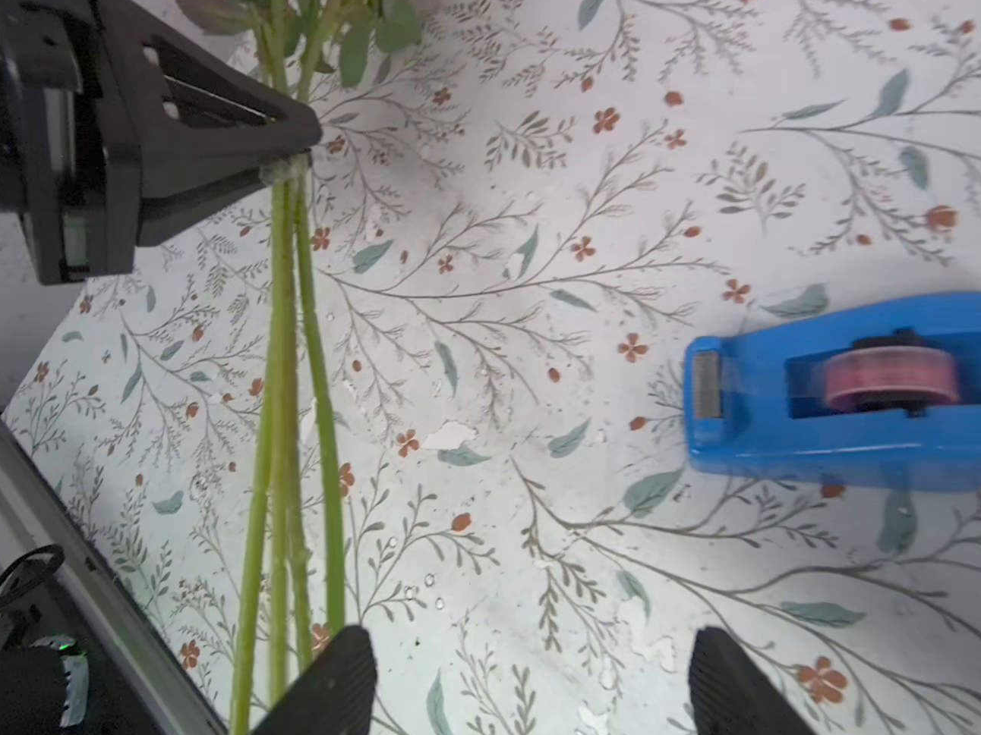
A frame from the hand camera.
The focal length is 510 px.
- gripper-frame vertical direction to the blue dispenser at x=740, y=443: down
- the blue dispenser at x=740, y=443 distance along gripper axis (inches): 4.1
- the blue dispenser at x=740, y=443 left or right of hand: right
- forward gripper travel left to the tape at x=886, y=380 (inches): 3.4
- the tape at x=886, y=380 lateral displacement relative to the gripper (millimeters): right 115
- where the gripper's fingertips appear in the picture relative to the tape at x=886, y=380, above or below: below
